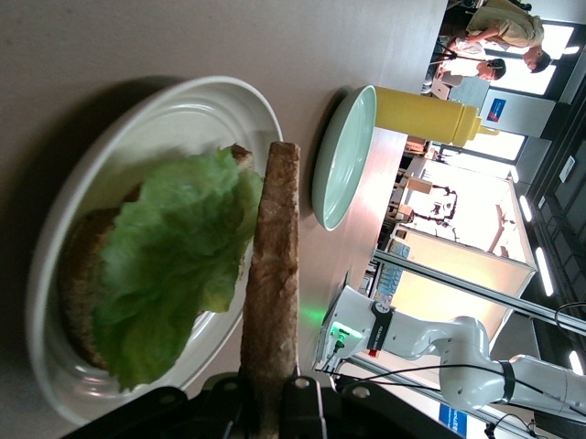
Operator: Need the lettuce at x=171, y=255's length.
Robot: Around 115mm.
